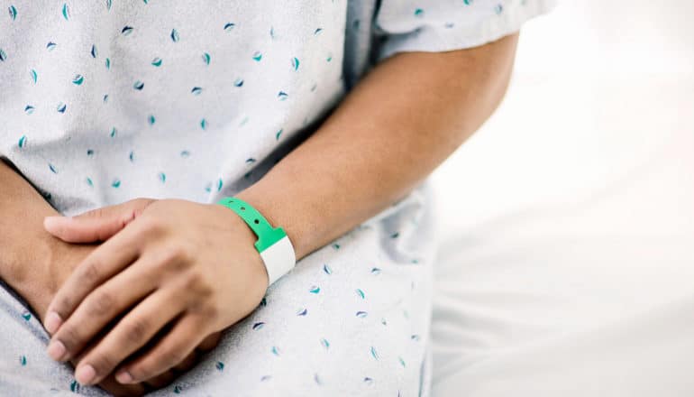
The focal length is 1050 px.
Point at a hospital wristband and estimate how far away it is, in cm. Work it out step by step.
Location: (266, 239)
Edges: (234, 197), (288, 272)
Apparent size = sqrt((288 - 234)^2 + (272 - 197)^2) = 92 px
Real size: about 6.8 cm
Distance = focal length * real size / apparent size = 1050 * 6.8 / 92 = 77.6 cm
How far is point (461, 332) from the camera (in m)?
0.92
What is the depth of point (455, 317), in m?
0.93
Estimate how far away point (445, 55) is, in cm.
86.7
